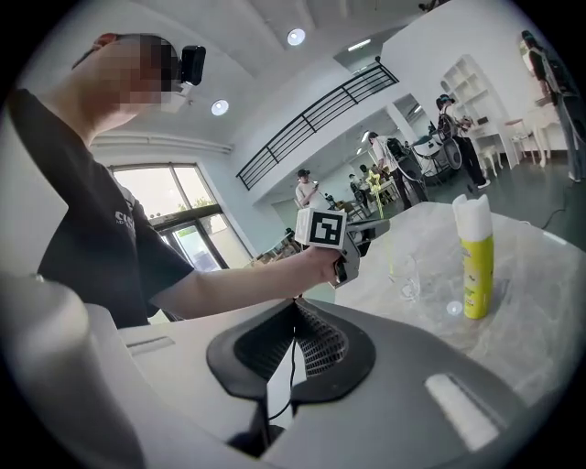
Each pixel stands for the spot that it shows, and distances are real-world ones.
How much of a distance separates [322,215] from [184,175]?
186.72 inches

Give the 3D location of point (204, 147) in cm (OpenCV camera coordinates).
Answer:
(-292.8, -270.5, 360.0)

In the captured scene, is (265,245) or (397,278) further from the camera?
(265,245)

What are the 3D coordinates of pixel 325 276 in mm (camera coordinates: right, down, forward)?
(55, 81, 243)

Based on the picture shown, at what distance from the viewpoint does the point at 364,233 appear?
24.6cm

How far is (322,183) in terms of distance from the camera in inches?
252.44

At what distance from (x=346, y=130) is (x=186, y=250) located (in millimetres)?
4993

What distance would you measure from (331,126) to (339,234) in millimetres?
4307

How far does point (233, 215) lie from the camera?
3.896m

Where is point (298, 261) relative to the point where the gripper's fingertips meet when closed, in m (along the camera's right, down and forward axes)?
(0.013, -0.001, 0.132)

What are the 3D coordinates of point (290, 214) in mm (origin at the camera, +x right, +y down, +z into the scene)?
(-213, -782, 6383)

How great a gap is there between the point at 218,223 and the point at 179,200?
1.206 metres

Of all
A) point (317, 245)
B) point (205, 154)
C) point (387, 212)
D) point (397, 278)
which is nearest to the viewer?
point (317, 245)

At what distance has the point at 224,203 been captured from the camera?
378.7 cm

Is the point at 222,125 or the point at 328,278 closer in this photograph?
the point at 328,278

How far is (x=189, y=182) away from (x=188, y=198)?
588mm

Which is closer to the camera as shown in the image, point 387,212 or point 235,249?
point 387,212

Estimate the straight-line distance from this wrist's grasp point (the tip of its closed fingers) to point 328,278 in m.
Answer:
0.160

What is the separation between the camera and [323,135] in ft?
11.139

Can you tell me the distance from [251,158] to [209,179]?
162.1cm

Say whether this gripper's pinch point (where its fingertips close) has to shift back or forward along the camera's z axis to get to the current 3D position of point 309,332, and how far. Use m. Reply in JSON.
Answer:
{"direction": "back", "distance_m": 0.021}

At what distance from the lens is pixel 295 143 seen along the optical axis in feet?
12.390

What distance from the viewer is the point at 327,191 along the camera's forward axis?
6455mm

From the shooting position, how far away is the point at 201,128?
3430mm

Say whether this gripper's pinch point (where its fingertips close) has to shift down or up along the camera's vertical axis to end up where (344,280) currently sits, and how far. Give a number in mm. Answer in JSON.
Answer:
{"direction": "down", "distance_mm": 42}

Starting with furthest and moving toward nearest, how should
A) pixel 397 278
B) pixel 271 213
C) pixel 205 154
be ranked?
pixel 271 213, pixel 205 154, pixel 397 278

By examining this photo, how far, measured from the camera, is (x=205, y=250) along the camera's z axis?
2.981 metres
